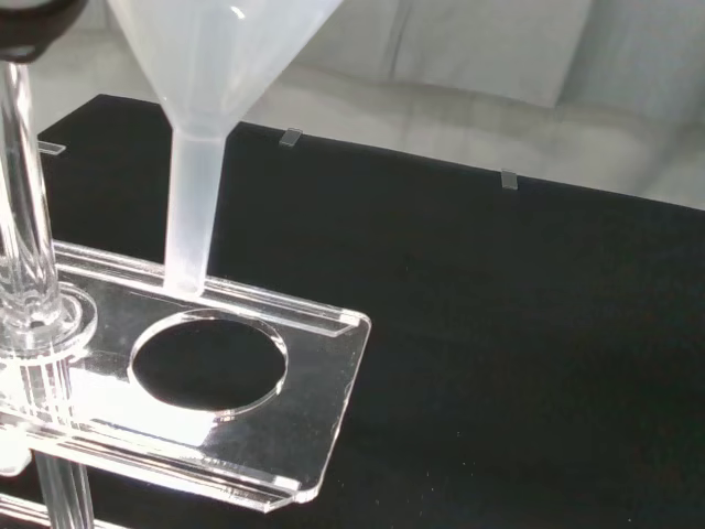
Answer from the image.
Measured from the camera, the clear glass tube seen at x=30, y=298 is 20.2 centimetres away.
